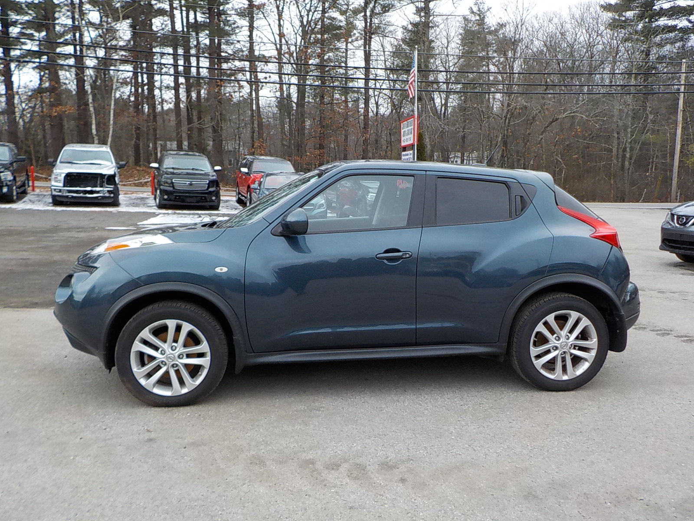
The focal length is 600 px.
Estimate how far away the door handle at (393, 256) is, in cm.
378.0
